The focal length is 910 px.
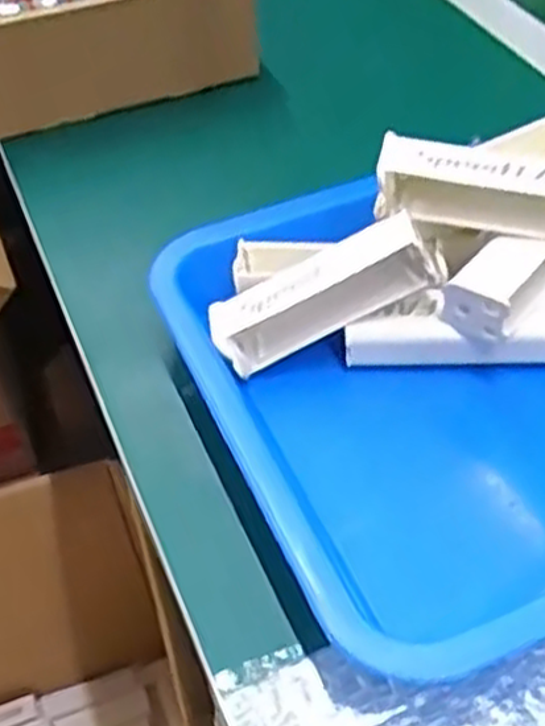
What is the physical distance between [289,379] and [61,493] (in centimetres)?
45.8

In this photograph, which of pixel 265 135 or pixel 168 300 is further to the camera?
pixel 265 135

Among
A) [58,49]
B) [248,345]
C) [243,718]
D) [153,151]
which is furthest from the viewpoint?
[153,151]

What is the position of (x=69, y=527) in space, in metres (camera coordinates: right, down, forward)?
(-0.188, 0.153, 0.859)

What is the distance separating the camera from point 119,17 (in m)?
0.598

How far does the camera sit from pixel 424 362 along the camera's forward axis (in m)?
0.415

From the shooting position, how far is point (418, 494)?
44.0 cm

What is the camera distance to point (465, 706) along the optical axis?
30.6 centimetres

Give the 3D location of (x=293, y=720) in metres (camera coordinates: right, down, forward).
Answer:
(0.007, 0.122, 0.307)

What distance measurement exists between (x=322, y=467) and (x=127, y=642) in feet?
2.113

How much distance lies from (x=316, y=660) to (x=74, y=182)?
0.447 m

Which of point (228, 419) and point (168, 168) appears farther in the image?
point (168, 168)

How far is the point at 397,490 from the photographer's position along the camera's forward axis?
0.442 m

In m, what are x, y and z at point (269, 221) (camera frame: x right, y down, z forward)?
(-0.001, -0.071, 0.463)

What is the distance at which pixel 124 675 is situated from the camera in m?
1.033

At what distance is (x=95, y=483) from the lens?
2.711 feet

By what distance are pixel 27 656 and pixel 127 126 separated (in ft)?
1.978

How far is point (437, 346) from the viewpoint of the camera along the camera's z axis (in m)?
0.410

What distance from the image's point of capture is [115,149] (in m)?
0.654

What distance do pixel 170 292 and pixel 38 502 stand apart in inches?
18.30

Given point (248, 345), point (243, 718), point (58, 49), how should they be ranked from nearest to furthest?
point (243, 718) → point (248, 345) → point (58, 49)

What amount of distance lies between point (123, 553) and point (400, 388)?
548mm

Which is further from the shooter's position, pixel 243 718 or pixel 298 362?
pixel 298 362
